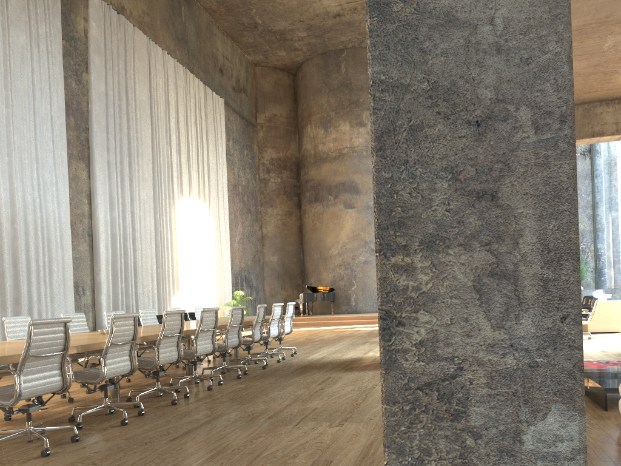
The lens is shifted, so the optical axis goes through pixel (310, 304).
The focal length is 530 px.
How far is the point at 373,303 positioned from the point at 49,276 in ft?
46.3

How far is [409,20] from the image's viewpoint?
4.07ft

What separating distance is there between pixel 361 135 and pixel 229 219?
685 centimetres

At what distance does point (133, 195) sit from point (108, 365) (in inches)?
401

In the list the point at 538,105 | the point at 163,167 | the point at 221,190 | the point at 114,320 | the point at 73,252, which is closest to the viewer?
the point at 538,105

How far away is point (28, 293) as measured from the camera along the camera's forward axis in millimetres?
10561

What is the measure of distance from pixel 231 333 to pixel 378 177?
651 centimetres

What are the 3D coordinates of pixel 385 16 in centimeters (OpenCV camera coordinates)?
(18, -68, 125)

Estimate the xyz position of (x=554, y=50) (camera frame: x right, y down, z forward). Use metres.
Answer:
(0.53, -0.56, 1.16)

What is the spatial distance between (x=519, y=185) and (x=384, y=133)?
1.09ft

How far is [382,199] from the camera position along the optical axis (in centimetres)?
127

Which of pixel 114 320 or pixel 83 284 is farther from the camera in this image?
pixel 83 284

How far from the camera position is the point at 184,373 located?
831 cm

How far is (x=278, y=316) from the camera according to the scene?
9.43m

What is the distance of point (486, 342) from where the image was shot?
47.7 inches

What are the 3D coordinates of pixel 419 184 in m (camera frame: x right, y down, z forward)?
(0.26, -0.28, 1.24)

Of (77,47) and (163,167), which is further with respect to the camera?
(163,167)

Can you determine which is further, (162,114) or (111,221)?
(162,114)

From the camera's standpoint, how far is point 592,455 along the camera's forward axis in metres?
3.43

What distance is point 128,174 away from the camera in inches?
552

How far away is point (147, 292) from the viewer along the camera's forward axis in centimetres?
1459

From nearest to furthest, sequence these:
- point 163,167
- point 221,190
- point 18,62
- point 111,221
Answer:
point 18,62
point 111,221
point 163,167
point 221,190

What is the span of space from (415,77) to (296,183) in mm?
24245
